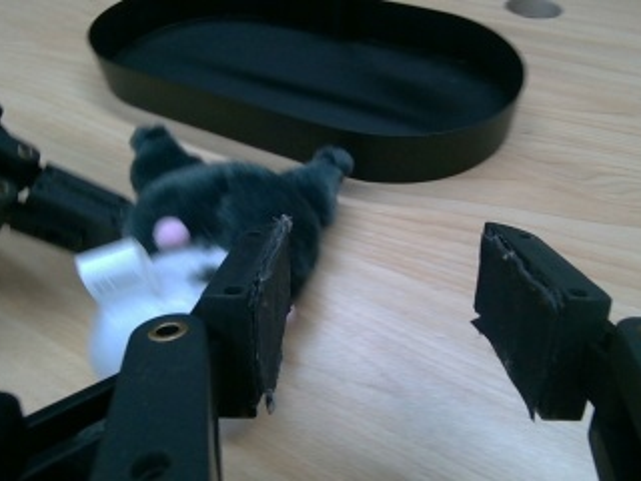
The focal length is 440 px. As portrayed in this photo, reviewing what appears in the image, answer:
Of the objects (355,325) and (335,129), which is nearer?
(355,325)

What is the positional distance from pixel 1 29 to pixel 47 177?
0.312 m

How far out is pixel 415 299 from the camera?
0.585 ft

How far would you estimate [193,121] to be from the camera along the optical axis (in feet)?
0.872

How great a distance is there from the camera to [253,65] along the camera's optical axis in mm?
316

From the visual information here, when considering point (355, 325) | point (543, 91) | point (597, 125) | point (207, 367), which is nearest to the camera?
point (207, 367)

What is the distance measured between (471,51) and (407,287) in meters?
0.198

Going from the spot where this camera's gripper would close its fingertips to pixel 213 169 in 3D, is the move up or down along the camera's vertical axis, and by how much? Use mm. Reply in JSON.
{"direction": "up", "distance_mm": 32}

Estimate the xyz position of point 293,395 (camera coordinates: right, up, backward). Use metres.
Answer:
(-0.009, -0.055, -0.154)

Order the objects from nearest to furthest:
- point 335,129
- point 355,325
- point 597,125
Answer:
point 355,325 → point 335,129 → point 597,125

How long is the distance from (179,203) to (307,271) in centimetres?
5.7

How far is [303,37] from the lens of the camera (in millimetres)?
343

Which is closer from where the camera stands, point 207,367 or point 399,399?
point 207,367

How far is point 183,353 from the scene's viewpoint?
64 mm

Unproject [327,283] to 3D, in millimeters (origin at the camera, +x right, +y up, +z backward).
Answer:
(3, -18, -186)

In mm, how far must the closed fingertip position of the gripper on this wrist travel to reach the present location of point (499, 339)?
34

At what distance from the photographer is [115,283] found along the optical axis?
0.126m

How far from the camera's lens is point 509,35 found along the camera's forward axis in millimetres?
341

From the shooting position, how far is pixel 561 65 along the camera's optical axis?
11.98 inches

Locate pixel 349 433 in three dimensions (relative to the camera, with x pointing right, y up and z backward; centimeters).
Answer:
(1.0, -6.4, -14.4)

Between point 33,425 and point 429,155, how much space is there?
0.190 meters

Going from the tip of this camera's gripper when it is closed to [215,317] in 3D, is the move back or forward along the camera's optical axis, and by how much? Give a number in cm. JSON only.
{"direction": "back", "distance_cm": 3.9}

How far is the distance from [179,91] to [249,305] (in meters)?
0.217

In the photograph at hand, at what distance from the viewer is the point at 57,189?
0.560ft

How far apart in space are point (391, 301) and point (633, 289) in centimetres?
10.3

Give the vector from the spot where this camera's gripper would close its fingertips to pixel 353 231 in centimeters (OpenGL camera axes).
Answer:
(0.0, 1.1, -9.4)

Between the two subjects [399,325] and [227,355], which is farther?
[399,325]
